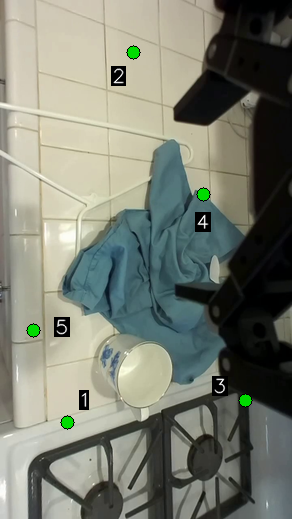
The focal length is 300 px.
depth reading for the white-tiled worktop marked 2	21 inches.
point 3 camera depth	26 inches.
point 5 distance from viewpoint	17 inches.
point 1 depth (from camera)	18 inches.
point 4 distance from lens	24 inches.
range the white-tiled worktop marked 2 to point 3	29 inches.
